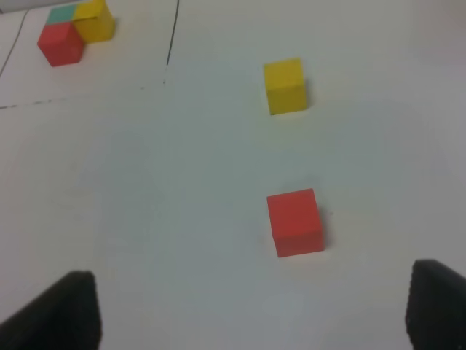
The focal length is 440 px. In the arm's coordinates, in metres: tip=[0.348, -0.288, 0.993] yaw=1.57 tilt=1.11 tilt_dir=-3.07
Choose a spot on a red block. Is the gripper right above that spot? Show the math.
Red block: at (293, 211)
Going straight down, the gripper lands: below the image
Error right in the image ~ 0.027 m
Error up in the image ~ 0.162 m
Image right, in the arm's axes = (cos(yaw), sin(yaw)) = (cos(1.57), sin(1.57)) = (0.001, 1.000)
Image up, in the arm's axes = (-sin(yaw), cos(yaw)) = (-1.000, 0.001)
Move = error right * image right + error up * image up = 0.027 * (0.001, 1.000) + 0.162 * (-1.000, 0.001) = (-0.162, 0.027) m
Target = tip + move = (0.348, -0.288) + (-0.162, 0.027) = (0.186, -0.261) m
Length of the move = sqrt((-0.162)**2 + 0.027**2) = 0.164 m
Lined up (within 0.02 m)? 0.164 >= 0.02, so no
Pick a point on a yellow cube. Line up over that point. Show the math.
Yellow cube: at (285, 84)
Going straight down, the gripper lands: below the image
Error right in the image ~ 0.036 m
Error up in the image ~ 0.311 m
Image right, in the arm's axes = (cos(yaw), sin(yaw)) = (cos(1.57), sin(1.57)) = (0.001, 1.000)
Image up, in the arm's axes = (-sin(yaw), cos(yaw)) = (-1.000, 0.001)
Move = error right * image right + error up * image up = 0.036 * (0.001, 1.000) + 0.311 * (-1.000, 0.001) = (-0.311, 0.036) m
Target = tip + move = (0.348, -0.288) + (-0.311, 0.036) = (0.037, -0.252) m
Length of the move = sqrt((-0.311)**2 + 0.036**2) = 0.313 m
Lined up before moving (within 0.02 m)? 0.313 >= 0.02, so no
